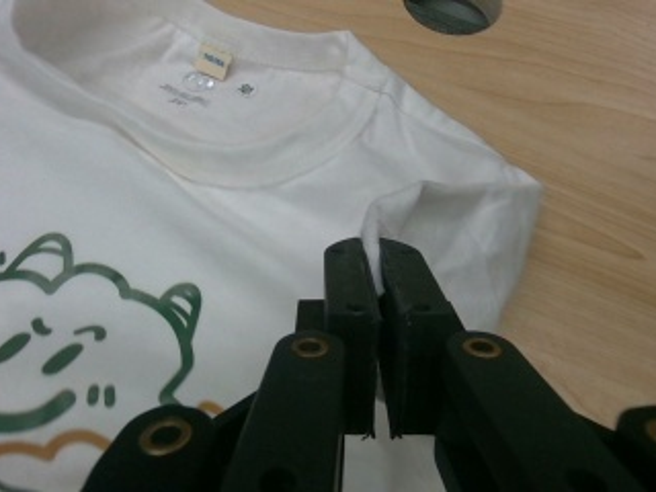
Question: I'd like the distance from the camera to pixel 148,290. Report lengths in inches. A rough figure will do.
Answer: 6 in or so.

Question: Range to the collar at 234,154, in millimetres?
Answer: 183 mm, roughly.

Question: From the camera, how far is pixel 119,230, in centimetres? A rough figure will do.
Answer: 17 cm, roughly.

